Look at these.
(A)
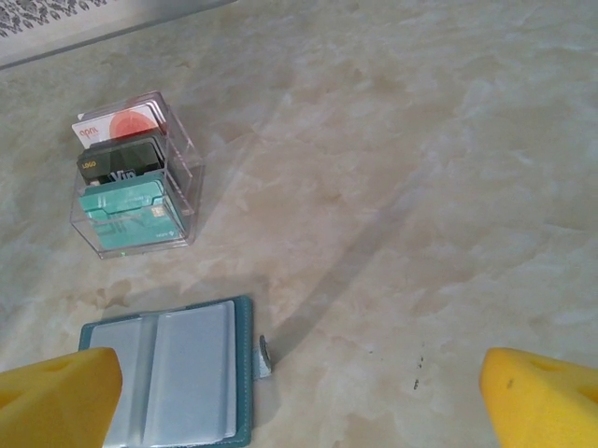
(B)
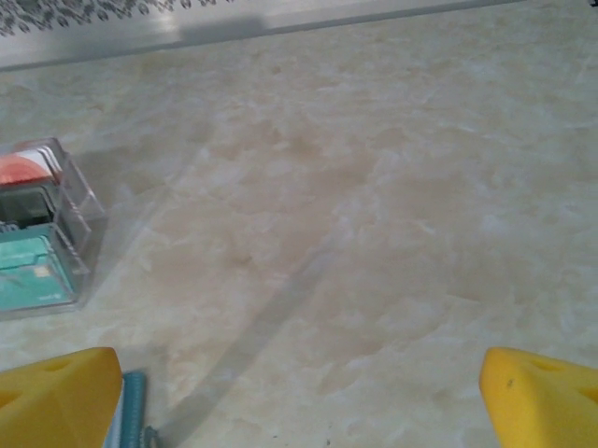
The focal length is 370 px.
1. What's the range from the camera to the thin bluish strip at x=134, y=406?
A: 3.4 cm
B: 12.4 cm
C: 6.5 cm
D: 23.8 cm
D: 23.8 cm
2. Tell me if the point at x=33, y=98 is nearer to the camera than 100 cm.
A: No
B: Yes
B: Yes
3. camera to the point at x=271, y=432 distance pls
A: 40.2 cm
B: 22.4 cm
B: 22.4 cm
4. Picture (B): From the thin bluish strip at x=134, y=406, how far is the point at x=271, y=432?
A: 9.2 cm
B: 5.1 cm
A: 9.2 cm
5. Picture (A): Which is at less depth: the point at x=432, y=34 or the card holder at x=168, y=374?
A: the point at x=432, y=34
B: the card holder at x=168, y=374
B: the card holder at x=168, y=374
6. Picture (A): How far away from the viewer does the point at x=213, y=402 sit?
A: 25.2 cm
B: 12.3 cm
A: 25.2 cm
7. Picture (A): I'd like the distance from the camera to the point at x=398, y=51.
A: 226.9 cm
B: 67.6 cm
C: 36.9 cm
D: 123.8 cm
C: 36.9 cm
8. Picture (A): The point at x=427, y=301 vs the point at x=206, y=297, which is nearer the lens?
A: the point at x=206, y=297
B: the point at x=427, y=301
B: the point at x=427, y=301
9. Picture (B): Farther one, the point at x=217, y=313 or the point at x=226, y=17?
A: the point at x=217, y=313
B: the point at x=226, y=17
B: the point at x=226, y=17
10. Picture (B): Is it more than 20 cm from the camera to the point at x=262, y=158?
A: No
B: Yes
B: Yes
